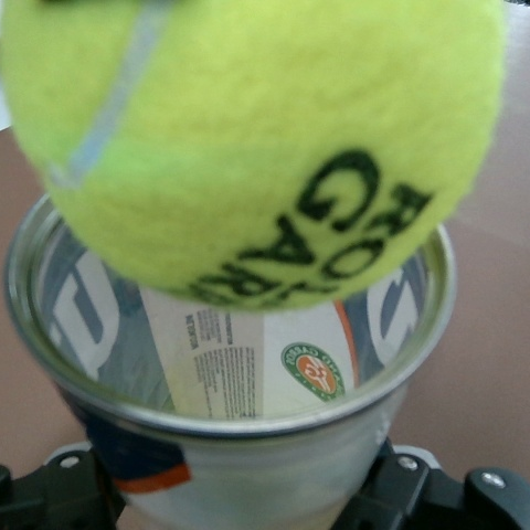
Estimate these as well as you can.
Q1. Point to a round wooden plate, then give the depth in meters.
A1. Not in view.

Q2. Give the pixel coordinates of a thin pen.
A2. Can't see any thin pen.

Q3. what's the in-plane offset to the ball located at <252, 144> from the tool tip's line
A3. Right: 0.007 metres / up: 0.088 metres.

